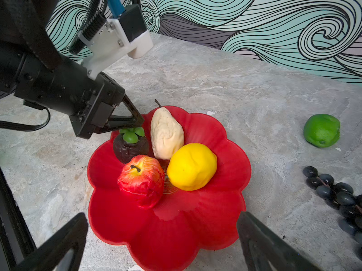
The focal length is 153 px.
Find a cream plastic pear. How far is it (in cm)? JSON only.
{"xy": [165, 134], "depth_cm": 26.3}
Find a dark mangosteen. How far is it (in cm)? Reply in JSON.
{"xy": [130, 148], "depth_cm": 24.7}
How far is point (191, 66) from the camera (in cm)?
52.0
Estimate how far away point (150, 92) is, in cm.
44.6
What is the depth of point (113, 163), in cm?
27.7
